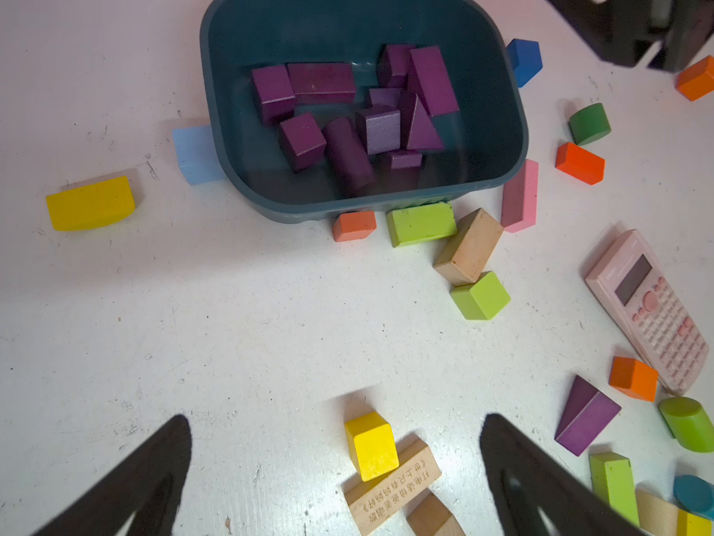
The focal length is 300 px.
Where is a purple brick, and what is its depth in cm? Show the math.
Position in the image: (379, 127)
Edge pixels: (359, 134), (400, 124)
Size in pixels = √((400 − 359)² + (134 − 124)²) = 42 px
Actual size ≈ 3.5 cm
Depth = focal length × actual size ÷ size in pixels = 300 × 3.5 ÷ 42 = 25.0 cm
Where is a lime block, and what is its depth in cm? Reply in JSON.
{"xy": [420, 224], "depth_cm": 26.6}
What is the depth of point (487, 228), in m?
0.262
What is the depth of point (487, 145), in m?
0.268
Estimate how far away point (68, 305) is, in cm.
21.3
